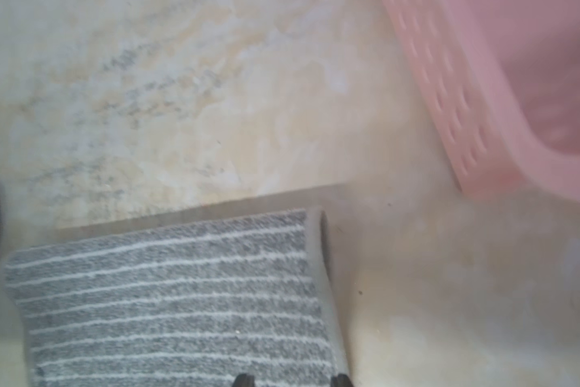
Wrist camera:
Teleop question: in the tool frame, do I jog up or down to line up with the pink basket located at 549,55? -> To aim directly at the pink basket located at 549,55, the end effector must shift, in its own frame, up.
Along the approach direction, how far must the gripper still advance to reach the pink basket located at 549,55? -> Moving straight along its axis, the tool tip reaches the level of the pink basket located at 549,55 after 8.3 centimeters.
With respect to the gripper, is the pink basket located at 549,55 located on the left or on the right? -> From the hand's current position, the pink basket located at 549,55 is to the right.
